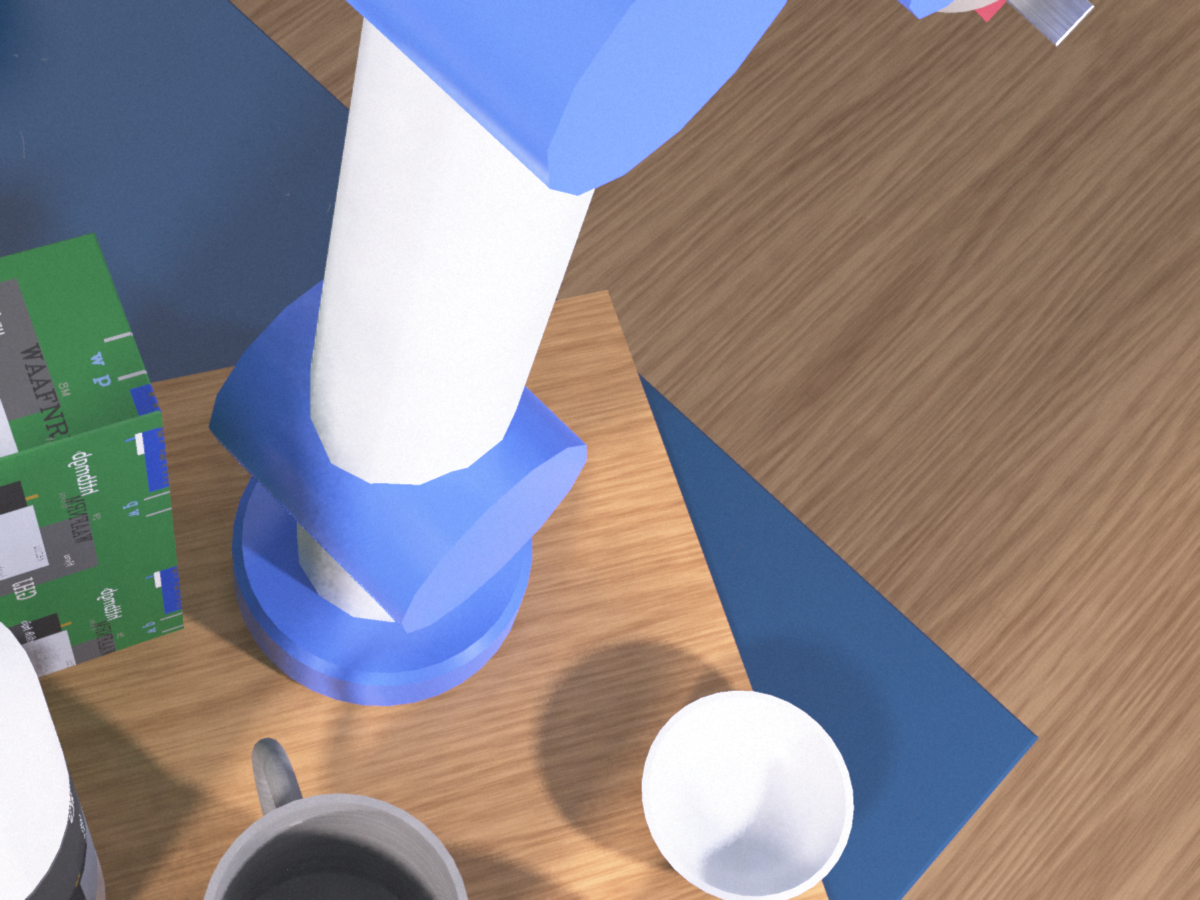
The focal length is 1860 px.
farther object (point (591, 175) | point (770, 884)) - Point (770, 884)
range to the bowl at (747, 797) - 77.7 cm
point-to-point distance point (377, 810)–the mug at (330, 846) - 6.4 cm
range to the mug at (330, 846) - 69.6 cm
